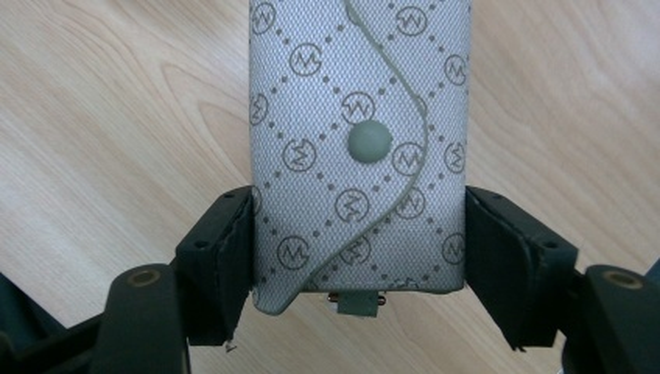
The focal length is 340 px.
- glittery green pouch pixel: Not in this picture.
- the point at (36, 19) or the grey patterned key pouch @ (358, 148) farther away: point at (36, 19)
